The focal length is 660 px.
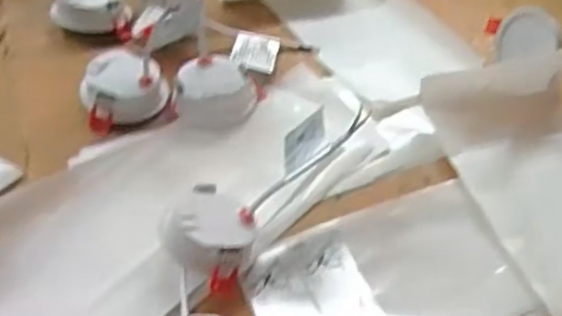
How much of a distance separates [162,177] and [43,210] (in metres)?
0.09

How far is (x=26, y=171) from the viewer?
1.834 ft

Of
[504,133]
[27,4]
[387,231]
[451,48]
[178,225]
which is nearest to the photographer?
[178,225]

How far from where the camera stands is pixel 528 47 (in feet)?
1.85

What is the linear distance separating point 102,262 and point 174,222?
7.8 cm

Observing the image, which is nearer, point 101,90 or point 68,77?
point 101,90

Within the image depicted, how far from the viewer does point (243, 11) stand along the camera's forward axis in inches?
27.63

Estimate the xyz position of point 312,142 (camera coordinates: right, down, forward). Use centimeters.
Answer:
(2.3, -1.1, 48.2)

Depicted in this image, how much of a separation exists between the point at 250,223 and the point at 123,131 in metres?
0.16

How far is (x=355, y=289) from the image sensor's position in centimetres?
47.2

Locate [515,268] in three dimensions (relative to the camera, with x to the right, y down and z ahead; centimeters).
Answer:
(17.7, 8.3, 47.6)

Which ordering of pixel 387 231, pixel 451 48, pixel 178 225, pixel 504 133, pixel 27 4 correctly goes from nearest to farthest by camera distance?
1. pixel 178 225
2. pixel 387 231
3. pixel 504 133
4. pixel 451 48
5. pixel 27 4

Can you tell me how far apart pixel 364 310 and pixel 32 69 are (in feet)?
1.26

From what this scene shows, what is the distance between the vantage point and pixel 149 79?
58.7 cm

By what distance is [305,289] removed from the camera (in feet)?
1.56

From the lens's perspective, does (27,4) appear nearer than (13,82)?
No

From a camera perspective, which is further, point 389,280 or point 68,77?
point 68,77

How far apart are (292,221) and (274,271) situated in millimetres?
45

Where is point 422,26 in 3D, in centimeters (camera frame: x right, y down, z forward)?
(14.0, -12.9, 64.5)

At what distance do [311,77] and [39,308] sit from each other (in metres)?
0.30

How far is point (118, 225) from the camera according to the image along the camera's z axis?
524mm

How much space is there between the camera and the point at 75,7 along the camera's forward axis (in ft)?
2.14

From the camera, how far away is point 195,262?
45.7cm
